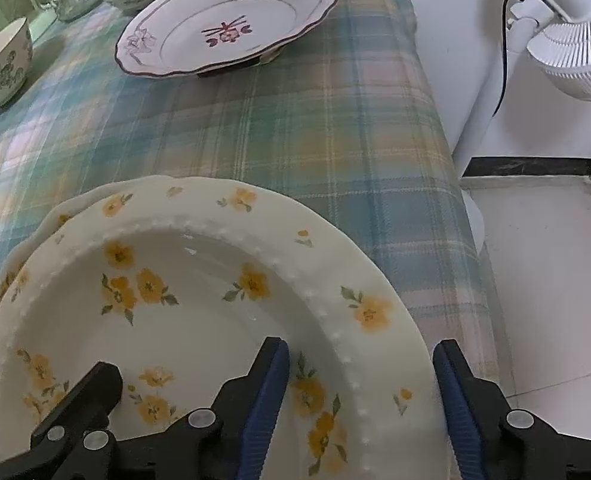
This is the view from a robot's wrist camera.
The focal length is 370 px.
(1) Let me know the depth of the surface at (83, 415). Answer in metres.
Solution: The camera is 0.103 m from the surface at (83, 415).
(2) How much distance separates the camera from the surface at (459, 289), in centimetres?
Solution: It's 15.4 cm away.
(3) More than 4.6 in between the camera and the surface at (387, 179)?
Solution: Yep
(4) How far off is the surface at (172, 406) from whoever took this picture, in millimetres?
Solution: The depth is 127 mm.
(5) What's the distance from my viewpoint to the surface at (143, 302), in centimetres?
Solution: I'd estimate 14.4 cm.
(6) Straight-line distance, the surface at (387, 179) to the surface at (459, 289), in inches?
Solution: I get 2.7 in.
